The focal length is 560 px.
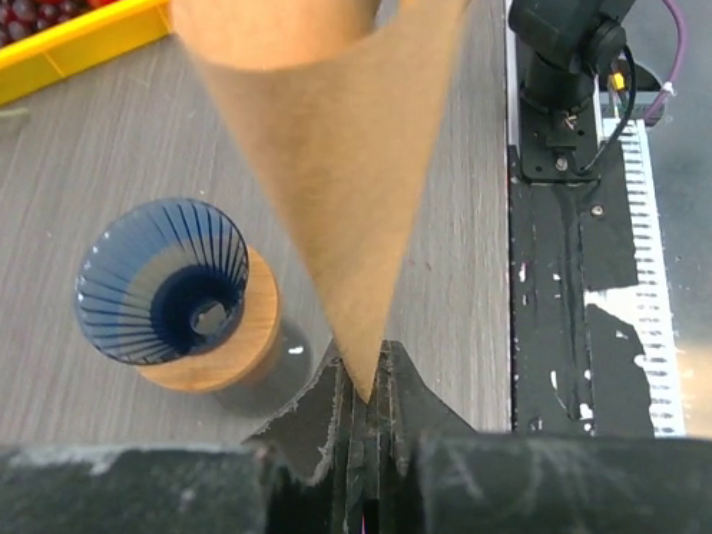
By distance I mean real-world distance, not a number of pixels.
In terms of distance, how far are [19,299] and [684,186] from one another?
615 mm

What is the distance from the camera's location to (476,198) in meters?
0.513

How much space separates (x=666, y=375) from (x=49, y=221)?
0.574 meters

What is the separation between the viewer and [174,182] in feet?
1.834

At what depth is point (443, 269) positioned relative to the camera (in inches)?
19.27

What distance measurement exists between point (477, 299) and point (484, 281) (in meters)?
0.018

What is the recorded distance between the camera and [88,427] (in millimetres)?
471

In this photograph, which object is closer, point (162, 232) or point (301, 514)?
point (301, 514)

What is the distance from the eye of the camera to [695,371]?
1.404 ft

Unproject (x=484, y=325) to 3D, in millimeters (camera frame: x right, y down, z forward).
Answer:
(108, 49, 465)

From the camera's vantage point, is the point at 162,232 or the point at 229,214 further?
the point at 229,214

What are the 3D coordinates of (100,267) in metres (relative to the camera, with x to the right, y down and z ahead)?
(-0.140, 0.000, 0.314)

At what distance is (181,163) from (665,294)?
462mm

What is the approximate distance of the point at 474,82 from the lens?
565 mm

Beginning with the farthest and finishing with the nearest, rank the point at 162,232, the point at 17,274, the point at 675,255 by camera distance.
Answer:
the point at 17,274 → the point at 675,255 → the point at 162,232

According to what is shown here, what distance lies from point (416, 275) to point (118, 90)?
384 millimetres

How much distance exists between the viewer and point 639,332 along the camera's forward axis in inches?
17.52

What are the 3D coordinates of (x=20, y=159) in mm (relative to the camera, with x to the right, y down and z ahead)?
(-344, -110, 592)

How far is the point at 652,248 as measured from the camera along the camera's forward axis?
18.61 inches

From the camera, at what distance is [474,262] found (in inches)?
19.23

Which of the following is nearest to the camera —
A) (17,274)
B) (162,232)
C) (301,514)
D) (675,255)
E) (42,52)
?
(301,514)

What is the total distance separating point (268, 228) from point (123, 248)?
21.0 centimetres

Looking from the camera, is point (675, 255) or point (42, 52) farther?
point (42, 52)
